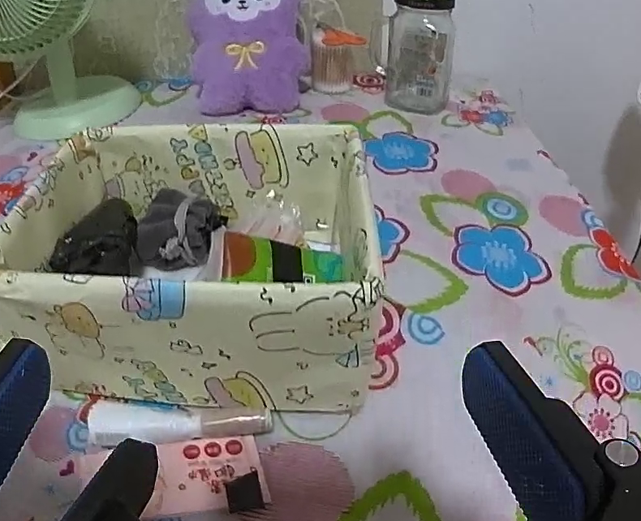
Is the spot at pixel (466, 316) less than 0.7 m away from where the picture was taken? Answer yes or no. Yes
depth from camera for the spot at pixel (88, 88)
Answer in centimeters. Roughly 58.0 cm
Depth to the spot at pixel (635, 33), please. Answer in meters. Roughly 0.645 m
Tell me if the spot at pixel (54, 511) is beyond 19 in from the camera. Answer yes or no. No
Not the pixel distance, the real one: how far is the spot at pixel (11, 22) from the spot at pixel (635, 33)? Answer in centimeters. Roughly 89.0 cm
